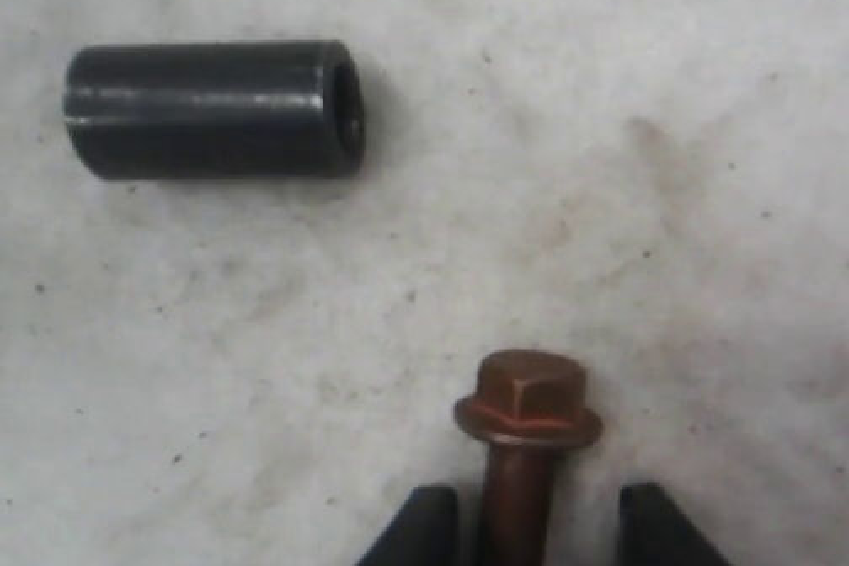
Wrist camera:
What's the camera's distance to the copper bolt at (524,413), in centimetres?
About 10.5 centimetres from the camera.
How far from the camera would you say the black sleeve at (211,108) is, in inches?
I'd say 4.1 inches.
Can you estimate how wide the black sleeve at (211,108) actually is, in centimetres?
I'd estimate 1.7 centimetres.
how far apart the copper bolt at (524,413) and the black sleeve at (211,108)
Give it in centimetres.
Close to 5.5 centimetres.
